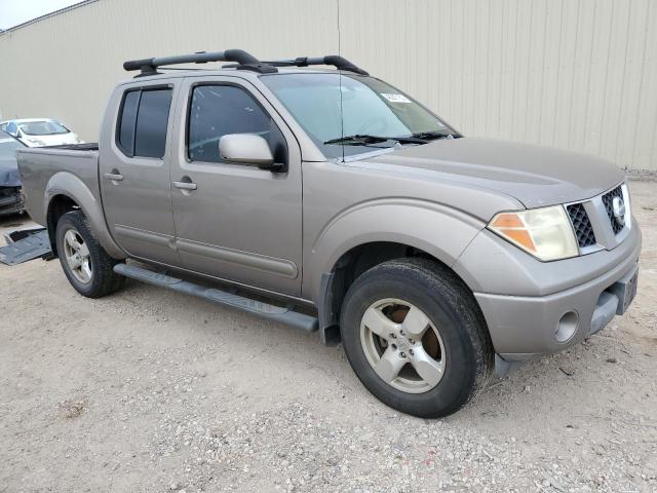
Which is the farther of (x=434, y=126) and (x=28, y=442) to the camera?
(x=434, y=126)

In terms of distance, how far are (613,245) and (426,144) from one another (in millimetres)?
1196

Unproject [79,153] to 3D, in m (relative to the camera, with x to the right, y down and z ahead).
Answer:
(-2.02, -0.76, 4.45)

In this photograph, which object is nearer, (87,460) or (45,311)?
(87,460)

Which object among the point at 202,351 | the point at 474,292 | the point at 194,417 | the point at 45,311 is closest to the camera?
the point at 474,292

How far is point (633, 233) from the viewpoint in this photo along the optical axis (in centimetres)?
293

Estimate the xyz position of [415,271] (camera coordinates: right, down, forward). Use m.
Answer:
(0.41, 0.12, 2.58)

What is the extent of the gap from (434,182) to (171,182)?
1.89 m

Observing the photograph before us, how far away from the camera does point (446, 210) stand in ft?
8.11

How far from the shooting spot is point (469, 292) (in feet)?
8.32

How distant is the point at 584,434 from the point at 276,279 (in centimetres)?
180

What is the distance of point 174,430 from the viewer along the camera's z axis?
2830 millimetres

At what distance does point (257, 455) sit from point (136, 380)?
3.81 feet

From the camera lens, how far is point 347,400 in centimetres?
303

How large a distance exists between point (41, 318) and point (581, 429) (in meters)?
4.02

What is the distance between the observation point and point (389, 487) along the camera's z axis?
2340mm

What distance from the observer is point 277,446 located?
2.66 m

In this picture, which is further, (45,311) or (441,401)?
(45,311)

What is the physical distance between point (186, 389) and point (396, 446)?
132 centimetres

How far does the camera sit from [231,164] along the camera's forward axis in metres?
3.33

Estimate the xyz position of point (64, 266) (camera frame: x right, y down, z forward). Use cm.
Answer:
(-243, 18, 502)

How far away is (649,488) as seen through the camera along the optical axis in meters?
2.24

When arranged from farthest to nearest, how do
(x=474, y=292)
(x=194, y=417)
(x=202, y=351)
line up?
(x=202, y=351) > (x=194, y=417) > (x=474, y=292)
